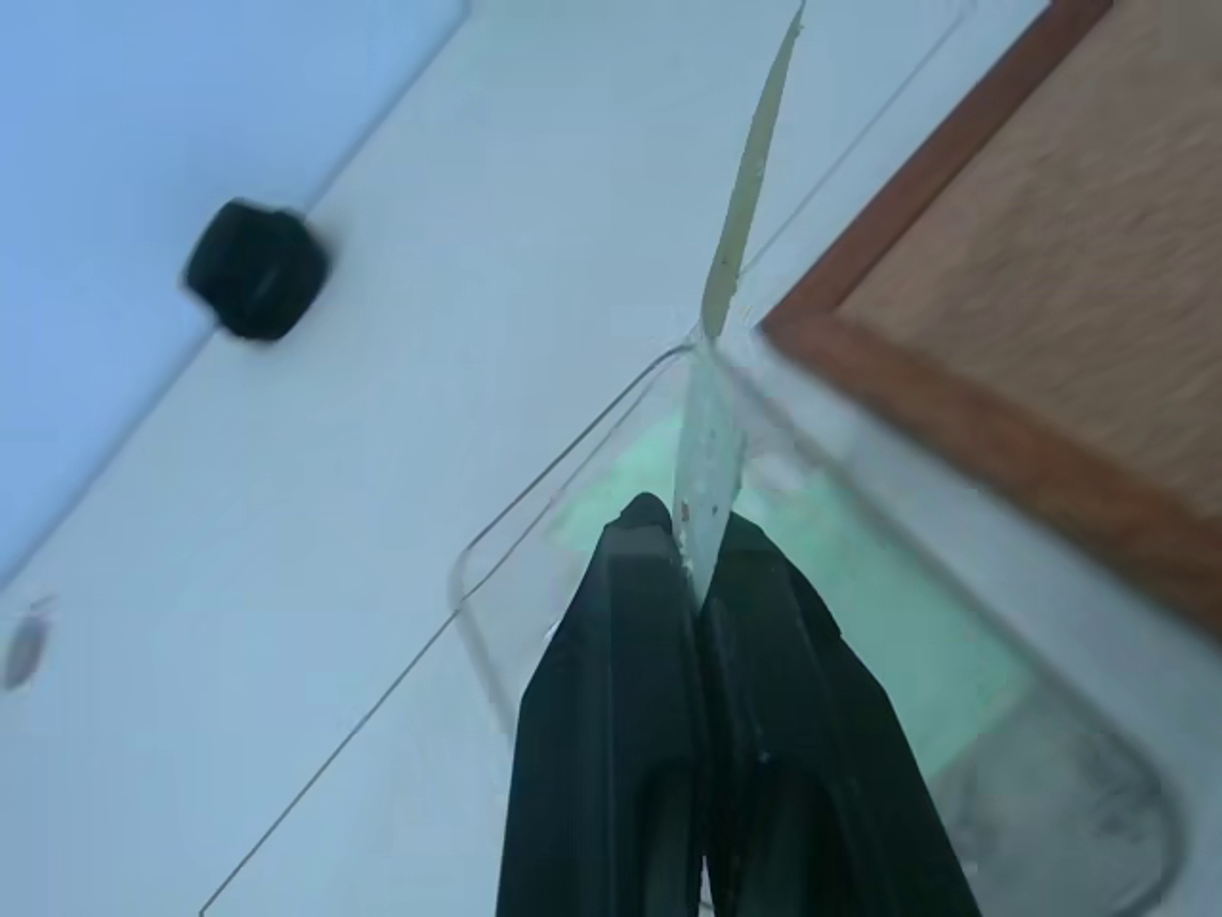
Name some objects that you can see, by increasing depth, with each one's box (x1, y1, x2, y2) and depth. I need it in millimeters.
black plastic knob: [183, 201, 328, 340], 428 mm
small gray oval object: [4, 615, 50, 692], 467 mm

